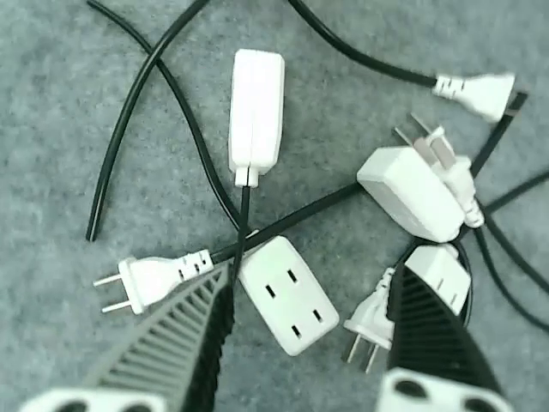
<question>Estimate the camera's range to the loose plug at x=153, y=281. I need it in inches. Answer in a sentence.</question>
<answer>The camera's distance to the loose plug at x=153, y=281 comes out to 6.3 inches.</answer>
<question>Estimate the camera's range to the spot at x=396, y=96. I need it in inches. Answer in a sentence.</question>
<answer>The camera's distance to the spot at x=396, y=96 comes out to 6.7 inches.</answer>
<question>Estimate the camera's range to the spot at x=100, y=332. I need it in inches. Answer in a sentence.</question>
<answer>The camera's distance to the spot at x=100, y=332 comes out to 6.9 inches.</answer>
<question>Estimate the camera's range to the spot at x=142, y=27. I need it in inches. Answer in a sentence.</question>
<answer>The camera's distance to the spot at x=142, y=27 comes out to 6.0 inches.</answer>
<question>Estimate the camera's range to the spot at x=20, y=183. I need it in inches. Answer in a sentence.</question>
<answer>The camera's distance to the spot at x=20, y=183 comes out to 6.2 inches.</answer>
<question>Estimate the camera's range to the spot at x=292, y=237. I need it in inches. Answer in a sentence.</question>
<answer>The camera's distance to the spot at x=292, y=237 comes out to 7.0 inches.</answer>
